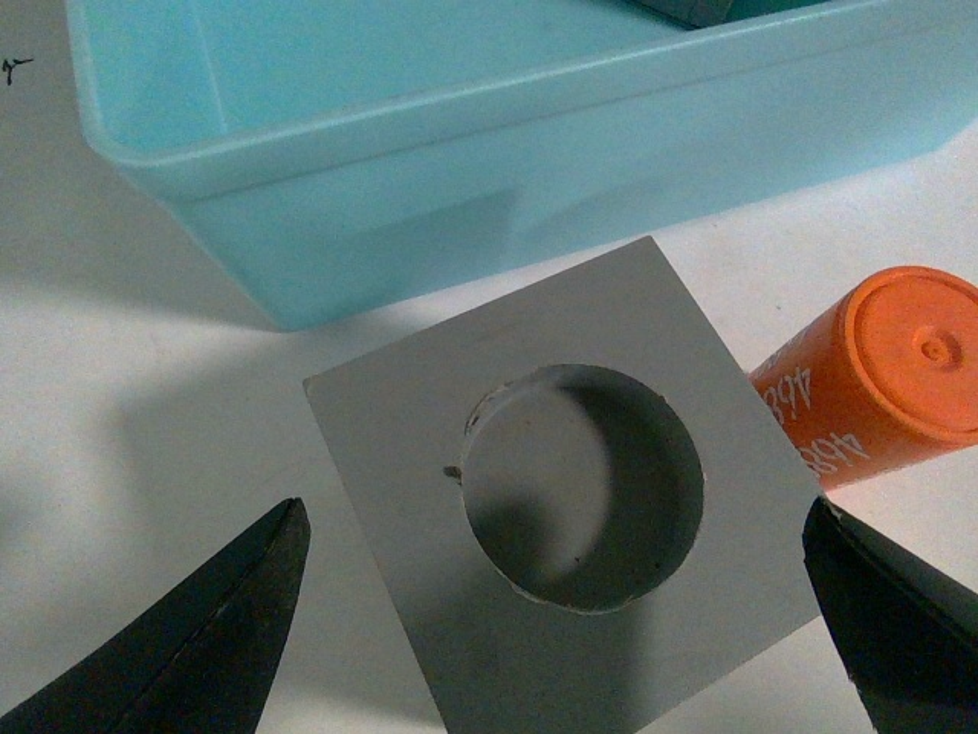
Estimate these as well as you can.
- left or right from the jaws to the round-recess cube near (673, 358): right
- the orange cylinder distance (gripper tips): 9 cm
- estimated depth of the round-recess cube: 13 cm
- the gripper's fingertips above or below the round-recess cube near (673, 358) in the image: below
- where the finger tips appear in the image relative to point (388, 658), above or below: above
